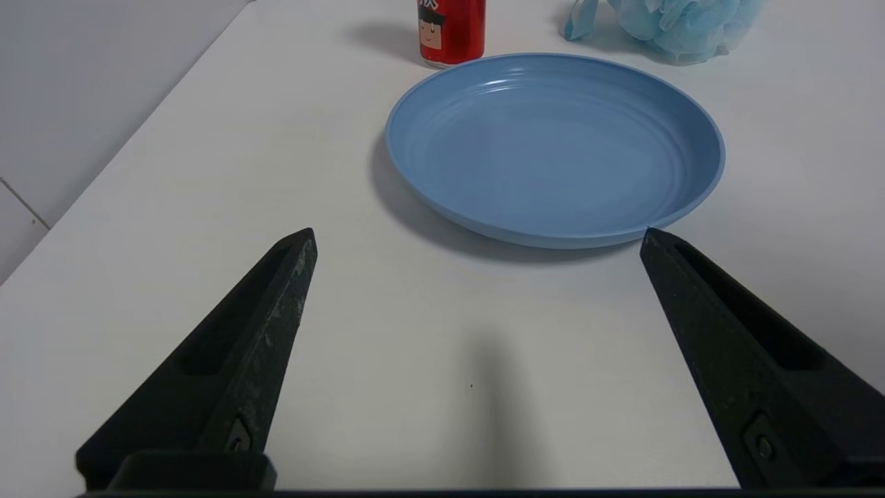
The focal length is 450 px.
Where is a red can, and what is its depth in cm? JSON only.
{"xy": [453, 42], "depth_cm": 37.1}
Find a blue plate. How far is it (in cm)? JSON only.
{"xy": [557, 151], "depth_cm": 29.0}
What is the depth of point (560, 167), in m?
0.280
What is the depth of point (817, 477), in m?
0.066
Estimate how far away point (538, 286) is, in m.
0.220
